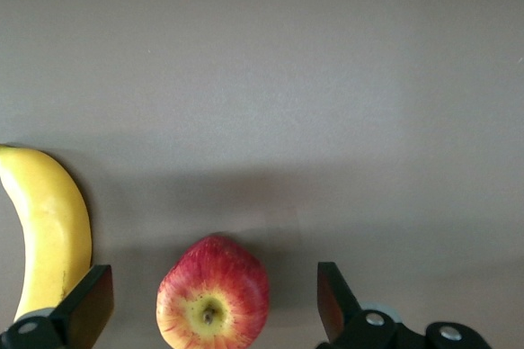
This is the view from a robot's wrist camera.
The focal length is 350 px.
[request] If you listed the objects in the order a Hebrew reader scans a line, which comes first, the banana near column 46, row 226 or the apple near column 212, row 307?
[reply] the apple
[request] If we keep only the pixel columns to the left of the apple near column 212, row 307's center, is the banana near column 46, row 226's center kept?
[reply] yes
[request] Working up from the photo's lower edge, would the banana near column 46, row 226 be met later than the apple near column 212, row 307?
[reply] yes
